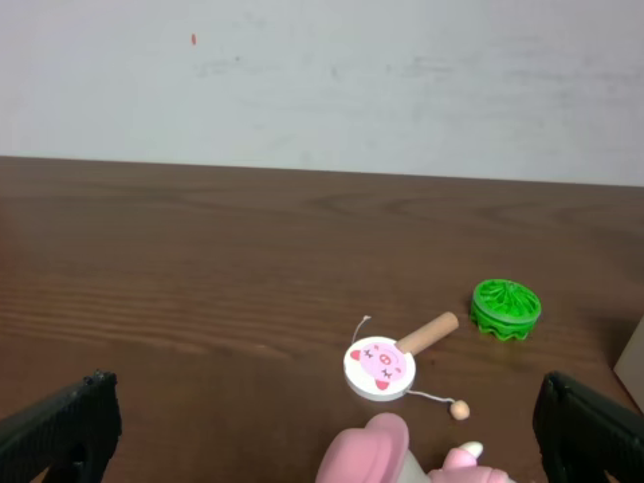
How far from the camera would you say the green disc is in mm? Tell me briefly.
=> The distance between the lens and the green disc is 342 millimetres.
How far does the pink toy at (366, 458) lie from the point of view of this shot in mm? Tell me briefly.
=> The z-distance from the camera to the pink toy at (366, 458) is 201 millimetres.
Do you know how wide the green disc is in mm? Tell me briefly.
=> The green disc has a width of 49 millimetres.
